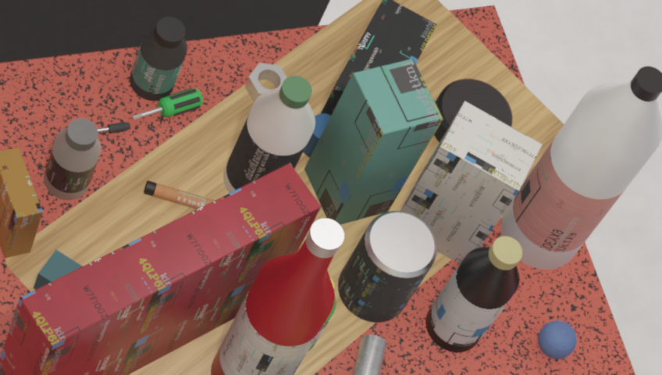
What distance is the can @ (386, 266) from the camera at?
A) 2.14 m
B) 1.23 m
A

Does the box @ (17, 205) sit beyond the 1 m mark from the camera?
A) Yes
B) No
A

Is the nut @ (266, 74) out past 0.9 m from the camera?
A) Yes
B) No
A

Q: distance between the can @ (386, 266) and the box @ (17, 205)?
A) 1.53 m
B) 3.15 m
C) 0.74 m
D) 0.36 m
D

distance from camera to the spot at pixel (471, 246)?
A) 2.26 m
B) 4.25 m
A

